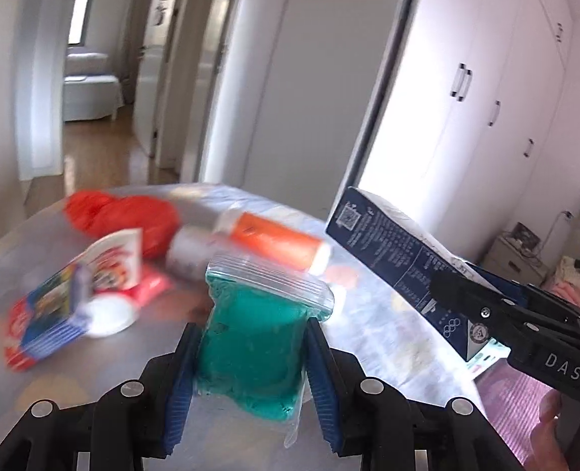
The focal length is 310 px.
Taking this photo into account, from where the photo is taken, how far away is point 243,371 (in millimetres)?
98

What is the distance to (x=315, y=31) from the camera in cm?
86.0

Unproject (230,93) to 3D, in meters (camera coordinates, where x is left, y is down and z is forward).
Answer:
(0.210, -0.536, 1.070)

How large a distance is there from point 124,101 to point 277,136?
127.74 inches

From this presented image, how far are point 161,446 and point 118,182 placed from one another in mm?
2271

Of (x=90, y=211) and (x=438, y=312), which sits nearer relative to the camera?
(x=438, y=312)

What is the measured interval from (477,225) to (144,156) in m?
2.585

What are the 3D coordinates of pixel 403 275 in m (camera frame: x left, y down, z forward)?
(-0.069, 0.023, 0.177)

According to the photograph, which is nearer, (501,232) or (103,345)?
(103,345)

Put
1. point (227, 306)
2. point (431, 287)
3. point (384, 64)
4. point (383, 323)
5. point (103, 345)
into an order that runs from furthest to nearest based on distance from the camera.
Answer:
point (384, 64)
point (383, 323)
point (103, 345)
point (431, 287)
point (227, 306)

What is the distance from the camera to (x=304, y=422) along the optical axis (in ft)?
0.689

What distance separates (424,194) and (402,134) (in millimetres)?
342

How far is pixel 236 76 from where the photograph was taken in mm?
1043

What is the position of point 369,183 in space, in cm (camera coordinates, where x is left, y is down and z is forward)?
(-22.5, -14.6, 84.4)

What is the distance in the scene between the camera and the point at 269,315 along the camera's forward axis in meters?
0.112

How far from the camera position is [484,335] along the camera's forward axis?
0.140 m

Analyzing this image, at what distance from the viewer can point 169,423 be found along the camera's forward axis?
64 millimetres

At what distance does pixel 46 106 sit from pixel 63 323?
2235 millimetres

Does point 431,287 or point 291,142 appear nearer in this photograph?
point 431,287

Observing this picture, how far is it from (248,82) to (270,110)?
14.3 cm

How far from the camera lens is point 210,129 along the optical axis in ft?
3.668

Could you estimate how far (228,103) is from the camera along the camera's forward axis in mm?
1091

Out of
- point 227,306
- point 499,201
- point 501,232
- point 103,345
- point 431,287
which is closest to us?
point 227,306
